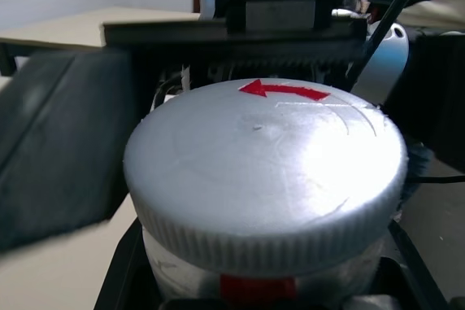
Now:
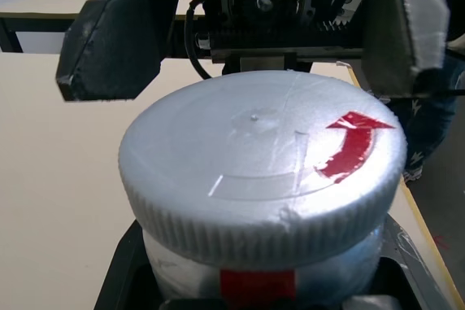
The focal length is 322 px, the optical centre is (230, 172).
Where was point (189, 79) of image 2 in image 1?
hidden
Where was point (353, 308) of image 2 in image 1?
on the gripper
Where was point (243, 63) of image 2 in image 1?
hidden
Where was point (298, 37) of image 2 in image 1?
hidden
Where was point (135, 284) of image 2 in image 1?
on the gripper
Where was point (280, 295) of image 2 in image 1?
on the gripper
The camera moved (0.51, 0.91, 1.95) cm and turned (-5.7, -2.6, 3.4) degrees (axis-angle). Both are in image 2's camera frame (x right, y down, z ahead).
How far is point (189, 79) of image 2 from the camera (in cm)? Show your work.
In image 1: hidden, so can't triangulate
Estimated depth ≈ 57.0 cm
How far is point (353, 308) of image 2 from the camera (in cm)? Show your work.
In image 1: it moves with the camera, so can't triangulate
Estimated depth ≈ 6.0 cm
